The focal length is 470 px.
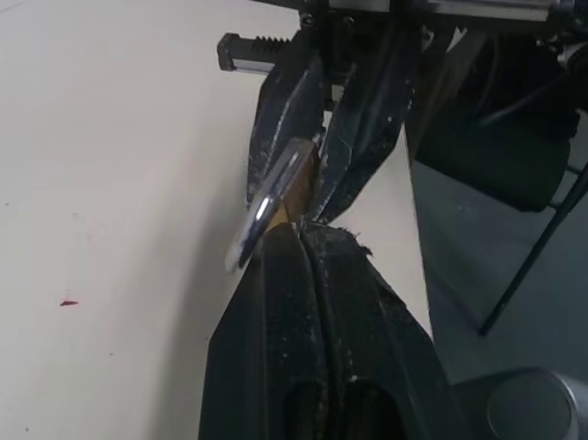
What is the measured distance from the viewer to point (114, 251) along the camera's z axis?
21.5 centimetres

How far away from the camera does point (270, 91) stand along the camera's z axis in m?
0.125

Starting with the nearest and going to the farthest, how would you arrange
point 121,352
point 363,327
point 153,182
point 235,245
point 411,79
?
point 363,327 < point 235,245 < point 411,79 < point 121,352 < point 153,182

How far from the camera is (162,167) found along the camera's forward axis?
0.268 metres

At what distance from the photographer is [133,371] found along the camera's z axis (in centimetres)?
17.5

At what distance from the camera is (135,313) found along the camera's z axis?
194 mm

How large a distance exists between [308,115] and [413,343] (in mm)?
74

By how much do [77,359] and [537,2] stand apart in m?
0.189

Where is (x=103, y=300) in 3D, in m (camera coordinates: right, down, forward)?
(-0.080, 0.034, 0.195)

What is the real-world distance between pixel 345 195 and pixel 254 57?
7.7 centimetres

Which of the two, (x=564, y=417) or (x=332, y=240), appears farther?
(x=564, y=417)

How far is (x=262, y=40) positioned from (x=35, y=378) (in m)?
0.146

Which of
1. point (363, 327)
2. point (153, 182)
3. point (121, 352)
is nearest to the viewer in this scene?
point (363, 327)

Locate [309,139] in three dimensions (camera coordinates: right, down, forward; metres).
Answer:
(0.004, -0.021, 0.125)

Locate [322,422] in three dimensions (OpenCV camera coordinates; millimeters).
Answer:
(4, 26, 61)

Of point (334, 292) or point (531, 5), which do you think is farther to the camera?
point (531, 5)

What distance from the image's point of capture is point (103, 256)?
212 millimetres

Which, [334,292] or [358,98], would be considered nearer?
[334,292]

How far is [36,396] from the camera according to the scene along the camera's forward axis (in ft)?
0.527

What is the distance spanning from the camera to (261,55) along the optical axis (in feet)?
0.528

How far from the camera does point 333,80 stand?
14.5 centimetres
